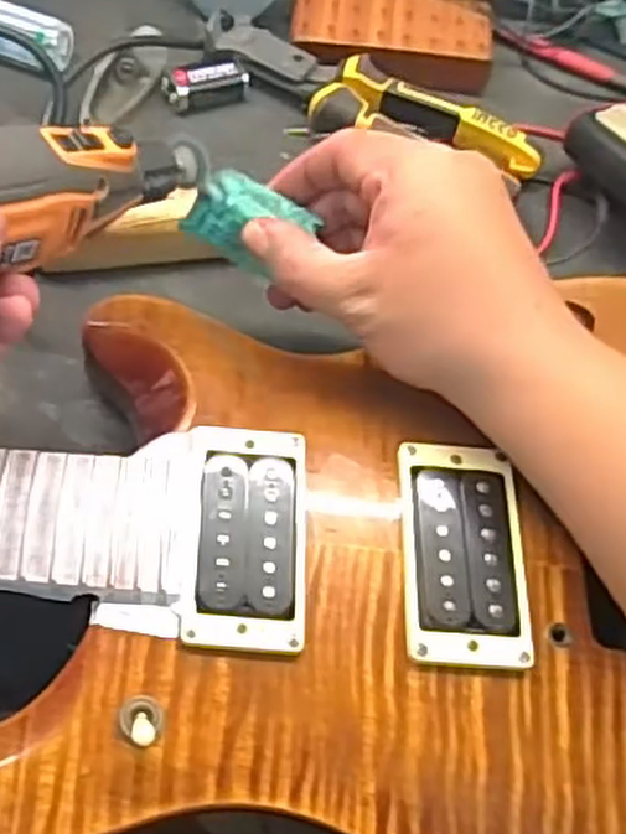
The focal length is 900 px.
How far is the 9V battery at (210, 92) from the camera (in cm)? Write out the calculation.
Endpoints: (163, 93), (249, 75)
True span ≈ 5.3 cm
Apparent span = √((249 - 163)² + (93 - 75)²) = 88 px
Depth = focal length · true span / apparent span = 900 · 5.3 / 88 = 54.2 cm
